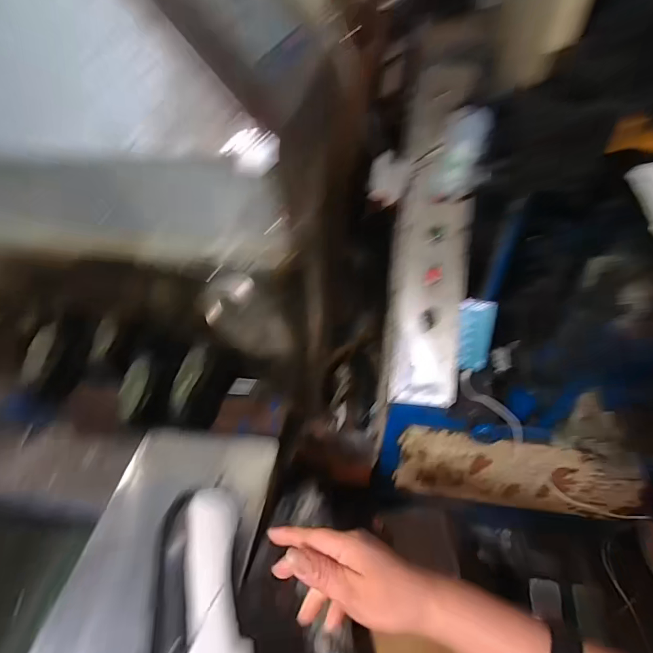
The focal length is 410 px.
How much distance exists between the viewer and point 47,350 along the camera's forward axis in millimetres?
801

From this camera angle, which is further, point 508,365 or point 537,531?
point 537,531

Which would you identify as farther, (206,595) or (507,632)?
(206,595)

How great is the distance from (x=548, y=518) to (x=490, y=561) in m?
0.233

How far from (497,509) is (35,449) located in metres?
1.163

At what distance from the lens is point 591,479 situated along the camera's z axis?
952mm

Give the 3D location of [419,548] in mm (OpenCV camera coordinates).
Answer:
(256, 615, 1134)

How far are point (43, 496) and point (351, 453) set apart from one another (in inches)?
27.90

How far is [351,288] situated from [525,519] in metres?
0.922

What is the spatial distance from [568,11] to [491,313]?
0.511 metres

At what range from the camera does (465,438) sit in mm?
894

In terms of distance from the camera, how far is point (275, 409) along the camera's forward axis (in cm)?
77.4

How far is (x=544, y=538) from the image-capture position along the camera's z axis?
1104mm

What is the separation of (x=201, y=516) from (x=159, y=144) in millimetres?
391

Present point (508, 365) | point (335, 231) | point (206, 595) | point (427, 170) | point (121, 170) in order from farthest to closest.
1. point (335, 231)
2. point (508, 365)
3. point (427, 170)
4. point (121, 170)
5. point (206, 595)

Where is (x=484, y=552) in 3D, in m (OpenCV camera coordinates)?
(0.469, 0.671, 1.218)

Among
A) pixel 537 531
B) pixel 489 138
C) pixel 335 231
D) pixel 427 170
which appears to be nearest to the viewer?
pixel 489 138

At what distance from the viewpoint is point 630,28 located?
1.710 feet

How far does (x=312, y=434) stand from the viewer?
1.116 meters

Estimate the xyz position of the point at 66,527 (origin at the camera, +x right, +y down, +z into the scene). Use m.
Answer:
(-0.359, 0.278, 0.567)

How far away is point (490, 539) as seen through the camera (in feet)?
3.972

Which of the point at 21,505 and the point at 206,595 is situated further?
the point at 21,505

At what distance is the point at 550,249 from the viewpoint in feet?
3.075
